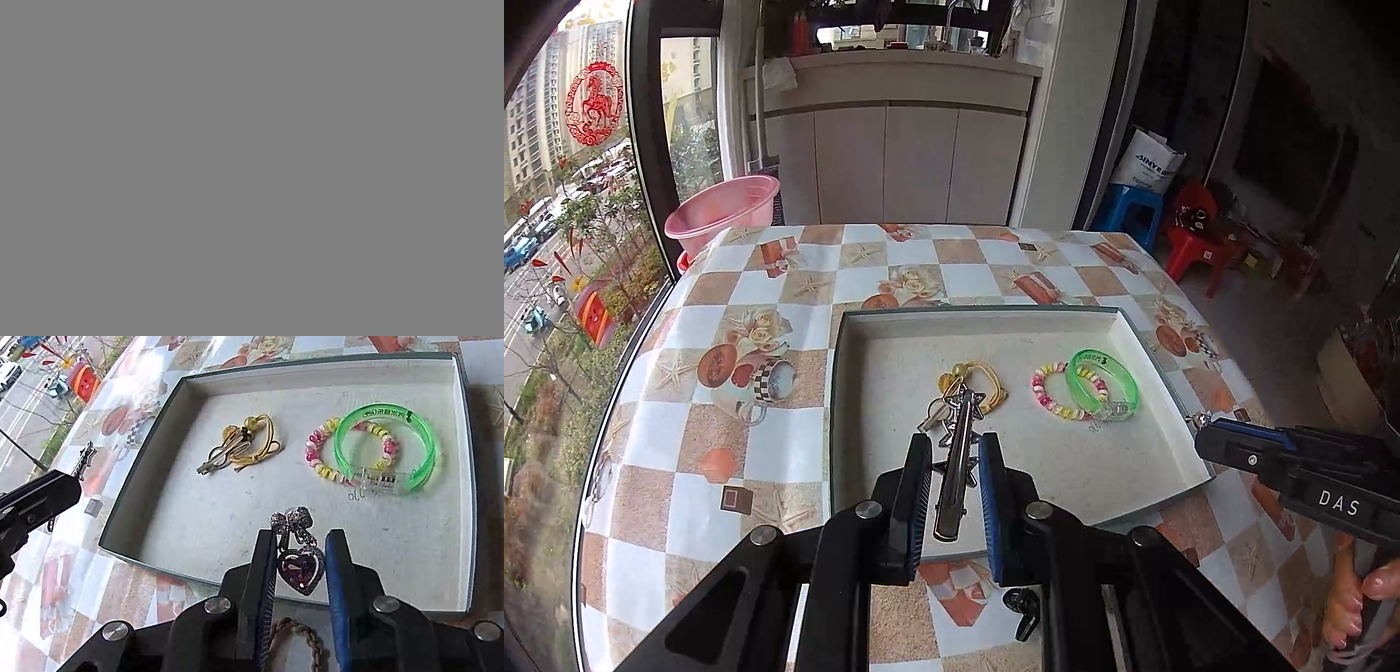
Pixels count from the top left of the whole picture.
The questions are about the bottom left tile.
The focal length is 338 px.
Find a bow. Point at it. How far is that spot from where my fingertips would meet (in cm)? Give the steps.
Where the fingertips would meet: pixel (301, 550), depth ≈ 12.9 cm
Bow: pixel (300, 557), depth ≈ 12.1 cm
Ahead = object depth − fingertip depth = 12.1 − 12.9 = -0.8 cm
Right of the fingertips ≈ -0.1 cm
Down from the fingertips ≈ 0.0 cm
Straight-line distance = √(ahead² + right² + down²) = √((-0.8)² + (-0.1)² + 0.0²) = 0.8 cm
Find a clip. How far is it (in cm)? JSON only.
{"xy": [248, 442], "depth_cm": 30.5}
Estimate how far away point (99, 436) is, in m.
0.400
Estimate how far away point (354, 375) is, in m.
0.306
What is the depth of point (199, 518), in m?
0.281
